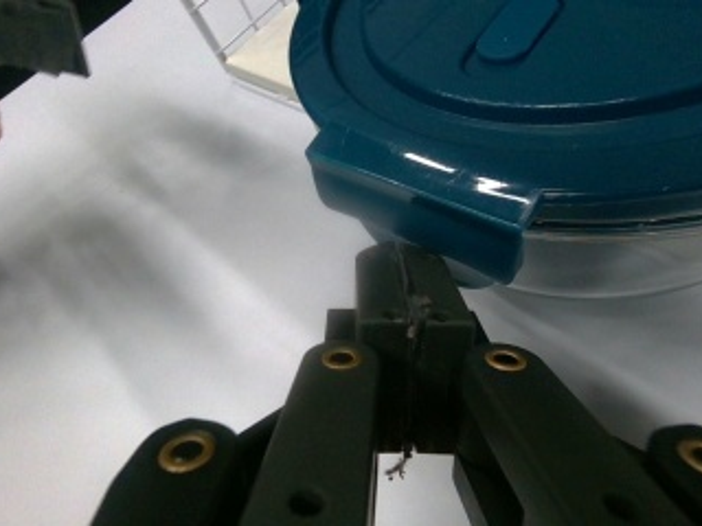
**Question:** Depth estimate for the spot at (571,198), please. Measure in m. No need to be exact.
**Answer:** About 0.09 metres from the camera.

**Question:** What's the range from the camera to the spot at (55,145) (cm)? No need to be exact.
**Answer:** Estimated at 31 centimetres.

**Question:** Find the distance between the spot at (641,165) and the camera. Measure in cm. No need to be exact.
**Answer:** The spot at (641,165) sits about 9 centimetres away.

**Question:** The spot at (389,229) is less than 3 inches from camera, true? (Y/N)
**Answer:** N

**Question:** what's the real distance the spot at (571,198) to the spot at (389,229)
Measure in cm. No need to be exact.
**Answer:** Approximately 4 centimetres.

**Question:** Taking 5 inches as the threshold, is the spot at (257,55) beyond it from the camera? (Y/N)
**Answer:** Y

